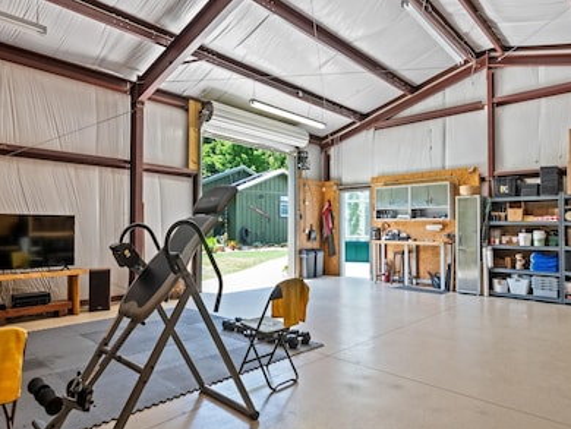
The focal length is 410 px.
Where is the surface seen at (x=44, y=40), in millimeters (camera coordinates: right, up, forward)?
(-3304, 2395, 5377)

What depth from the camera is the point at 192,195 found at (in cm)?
782

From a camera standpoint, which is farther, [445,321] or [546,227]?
[546,227]

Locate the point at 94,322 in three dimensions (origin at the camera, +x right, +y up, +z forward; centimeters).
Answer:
(-257, -143, 554)

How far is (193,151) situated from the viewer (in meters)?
7.67

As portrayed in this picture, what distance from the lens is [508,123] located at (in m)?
7.78

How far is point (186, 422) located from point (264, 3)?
484 cm

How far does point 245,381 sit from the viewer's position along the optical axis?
360 centimetres

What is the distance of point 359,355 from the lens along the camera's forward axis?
431 cm

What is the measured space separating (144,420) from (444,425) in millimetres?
2000

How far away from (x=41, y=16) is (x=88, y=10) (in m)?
0.64

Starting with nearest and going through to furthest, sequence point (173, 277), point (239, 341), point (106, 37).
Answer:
point (173, 277) → point (239, 341) → point (106, 37)

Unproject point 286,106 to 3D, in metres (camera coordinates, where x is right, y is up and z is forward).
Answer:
(0.00, 2.34, 8.70)

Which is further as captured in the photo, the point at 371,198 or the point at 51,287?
the point at 371,198

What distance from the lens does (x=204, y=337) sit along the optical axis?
15.8 feet

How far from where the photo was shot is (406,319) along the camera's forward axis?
19.2 feet

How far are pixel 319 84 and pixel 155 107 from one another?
320 cm

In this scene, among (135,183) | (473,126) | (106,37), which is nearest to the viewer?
(106,37)

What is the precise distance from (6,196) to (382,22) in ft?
19.6

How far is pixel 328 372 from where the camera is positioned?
380 centimetres

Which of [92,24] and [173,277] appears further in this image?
[92,24]

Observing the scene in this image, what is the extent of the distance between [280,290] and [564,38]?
6556mm

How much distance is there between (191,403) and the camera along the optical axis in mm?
3171
